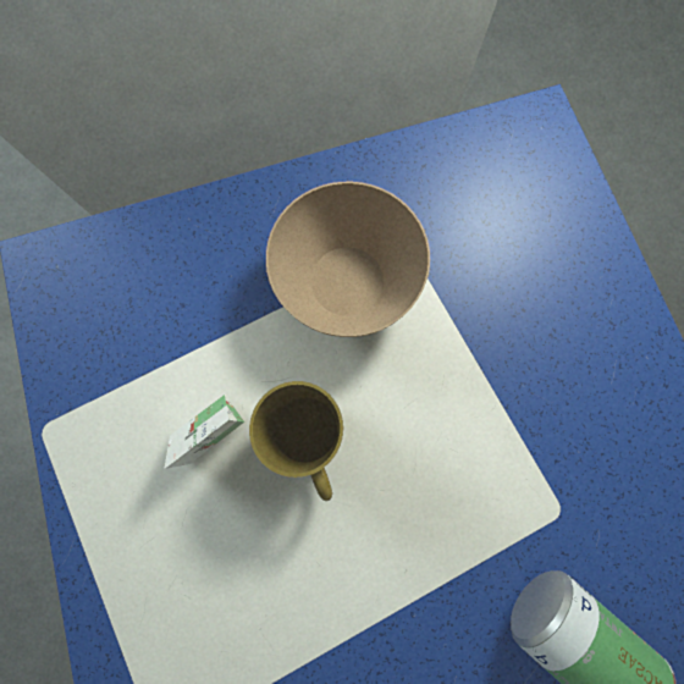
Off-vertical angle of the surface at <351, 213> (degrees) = 29 deg
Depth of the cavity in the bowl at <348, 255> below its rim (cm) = 7.1 centimeters
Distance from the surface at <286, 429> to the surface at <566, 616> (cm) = 29.0 centimeters
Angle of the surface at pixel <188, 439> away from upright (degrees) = 29 deg
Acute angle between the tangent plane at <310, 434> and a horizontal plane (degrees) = 0 deg
